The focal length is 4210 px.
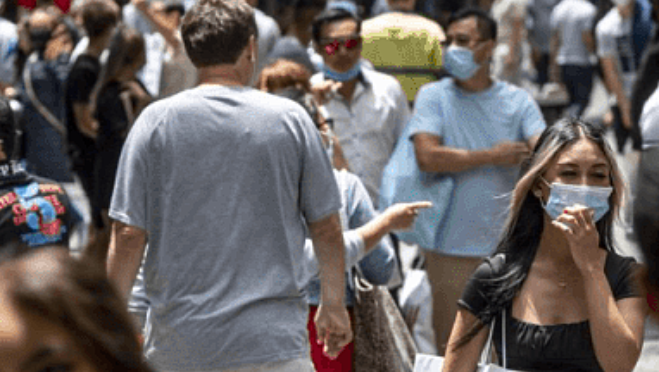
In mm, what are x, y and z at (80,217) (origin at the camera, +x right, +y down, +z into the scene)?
(-878, 112, 14800)

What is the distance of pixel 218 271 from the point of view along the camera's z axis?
11.8 metres

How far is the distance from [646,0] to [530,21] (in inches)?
713

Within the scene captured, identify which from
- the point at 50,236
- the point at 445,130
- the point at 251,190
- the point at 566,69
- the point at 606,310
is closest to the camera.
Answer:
the point at 606,310

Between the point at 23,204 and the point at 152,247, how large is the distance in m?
2.13

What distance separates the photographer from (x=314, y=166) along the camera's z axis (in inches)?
473

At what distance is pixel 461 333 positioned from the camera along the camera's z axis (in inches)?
406

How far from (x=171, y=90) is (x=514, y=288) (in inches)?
617

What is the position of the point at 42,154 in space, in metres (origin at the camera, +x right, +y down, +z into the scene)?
(-1.86, -0.21, 27.20)

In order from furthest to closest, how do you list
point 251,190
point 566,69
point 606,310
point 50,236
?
point 566,69 → point 50,236 → point 251,190 → point 606,310

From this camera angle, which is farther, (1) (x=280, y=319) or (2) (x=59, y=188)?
(2) (x=59, y=188)

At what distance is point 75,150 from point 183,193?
1330cm

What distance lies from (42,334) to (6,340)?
0.05m

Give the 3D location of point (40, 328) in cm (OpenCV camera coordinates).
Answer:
(-33, 16, 480)

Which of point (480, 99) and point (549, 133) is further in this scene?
point (480, 99)

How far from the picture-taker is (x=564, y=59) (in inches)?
1698

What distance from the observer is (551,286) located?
10.4 metres

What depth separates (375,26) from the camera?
73.0ft

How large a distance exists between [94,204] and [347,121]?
6.09 meters

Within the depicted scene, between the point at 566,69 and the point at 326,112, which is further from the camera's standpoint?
the point at 566,69

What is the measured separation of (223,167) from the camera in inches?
465

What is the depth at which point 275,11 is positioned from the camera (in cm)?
5497

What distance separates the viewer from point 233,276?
38.6 feet
